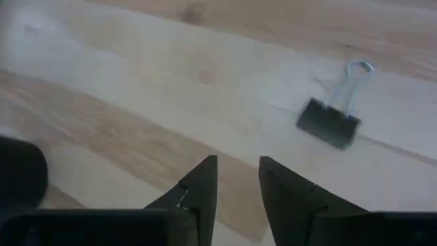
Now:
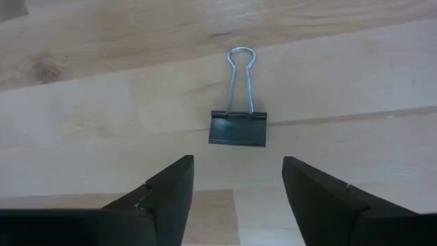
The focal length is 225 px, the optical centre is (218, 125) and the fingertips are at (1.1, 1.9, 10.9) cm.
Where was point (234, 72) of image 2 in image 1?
[347, 79]
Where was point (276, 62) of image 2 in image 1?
[388, 86]
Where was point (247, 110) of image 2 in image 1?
[344, 111]
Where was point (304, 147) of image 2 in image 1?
[381, 170]
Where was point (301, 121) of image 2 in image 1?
[389, 145]
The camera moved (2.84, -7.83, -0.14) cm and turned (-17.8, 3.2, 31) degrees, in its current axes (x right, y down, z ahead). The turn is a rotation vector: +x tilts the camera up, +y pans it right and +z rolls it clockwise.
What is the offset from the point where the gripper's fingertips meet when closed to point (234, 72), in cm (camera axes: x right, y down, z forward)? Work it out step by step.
Same point in image 1: (347, 79)
Lens distortion: small
Corrected for the turn = (347, 79) rotated by (17.8, -3.2, -31) degrees = (284, -65)
Shift in y = -65 − 72 = -137 px
Pixels from centre = -65 − 125 = -190 px
Depth = (focal length × move down − pixels from centre × move ahead) ÷ shift = (225 × (-7.83) − (-190) × (-0.14)) ÷ (-137) = (-1761.75 − 26.6) ÷ (-137) = -1788.35 ÷ (-137) = 13.1 cm
Right of the camera = (x − centre x) × depth ÷ focal length = (234 − 218) × 13.1 ÷ 225 = 0.9 cm
Down from the camera = (y − centre y) × depth ÷ focal length = (72 − 125) × 13.1 ÷ 225 = -3.1 cm
Offset = (right, down, depth) − fingertips = (0.9, -3.1, 13.1) − (1.1, 1.9, 10.9) = (-0.2, -5.0, 2.2) cm
Would closing now pinch that exact spot? no
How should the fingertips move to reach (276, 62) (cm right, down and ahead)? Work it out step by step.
Same point in image 1: (388, 86)
Lens distortion: small
Corrected for the turn = (388, 86) rotated by (17.8, -3.2, -31) degrees = (328, -82)
Shift in y = -82 − 62 = -144 px
Pixels from centre = -82 − 125 = -207 px
Depth = (focal length × move down − pixels from centre × move ahead) ÷ shift = (225 × (-7.83) − (-207) × (-0.14)) ÷ (-144) = (-1761.75 − 28.98) ÷ (-144) = -1790.73 ÷ (-144) = 12.4 cm
Right of the camera = (x − centre x) × depth ÷ focal length = (276 − 218) × 12.4 ÷ 225 = 3.2 cm
Down from the camera = (y − centre y) × depth ÷ focal length = (62 − 125) × 12.4 ÷ 225 = -3.5 cm
Offset = (right, down, depth) − fingertips = (3.2, -3.5, 12.4) − (1.1, 1.9, 10.9) = (2.1, -5.4, 1.5) cm
Would closing now pinch that exact spot? no
